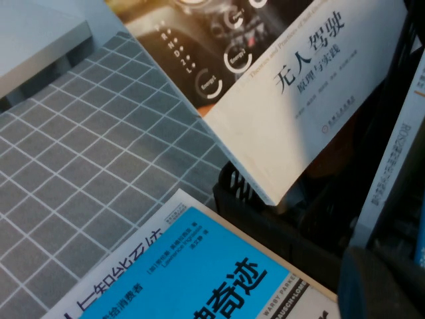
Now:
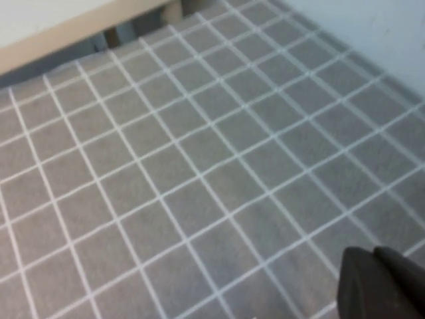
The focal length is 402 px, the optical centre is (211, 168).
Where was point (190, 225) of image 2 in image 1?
[129, 183]
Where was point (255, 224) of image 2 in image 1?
[169, 169]
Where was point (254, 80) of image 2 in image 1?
[142, 90]
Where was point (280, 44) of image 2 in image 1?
[150, 65]
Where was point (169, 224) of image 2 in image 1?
[115, 187]
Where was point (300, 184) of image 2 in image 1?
[190, 140]
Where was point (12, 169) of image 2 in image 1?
out of view
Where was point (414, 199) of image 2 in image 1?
hidden
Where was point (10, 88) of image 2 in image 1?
out of view
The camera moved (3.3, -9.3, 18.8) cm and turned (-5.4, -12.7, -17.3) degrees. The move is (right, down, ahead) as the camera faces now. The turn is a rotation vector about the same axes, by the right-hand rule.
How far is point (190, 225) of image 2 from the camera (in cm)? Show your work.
Same point in image 1: (129, 183)
Lens distortion: small
With the camera's turn undone = (129, 183) rotated by (5.4, 12.7, 17.3) degrees = (223, 134)
Disparity in y = 134 - 225 = -91 px
Pixels from centre = 134 - 168 = -34 px
Depth = (focal length * move down - pixels from centre * move ahead) / disparity = (402 * (-9.3) - (-34) * 18.8) / (-91) = (-3738.6 - (-639.2)) / (-91) = -3099.4 / (-91) = 34.1 cm
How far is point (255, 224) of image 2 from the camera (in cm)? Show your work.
Same point in image 1: (169, 169)
Lens distortion: small
With the camera's turn undone = (169, 169) rotated by (5.4, 12.7, 17.3) degrees = (265, 132)
Disparity in y = 132 - 224 = -92 px
Pixels from centre = 132 - 168 = -36 px
Depth = (focal length * move down - pixels from centre * move ahead) / disparity = (402 * (-9.3) - (-36) * 18.8) / (-92) = (-3738.6 - (-676.8)) / (-92) = -3061.8 / (-92) = 33.3 cm
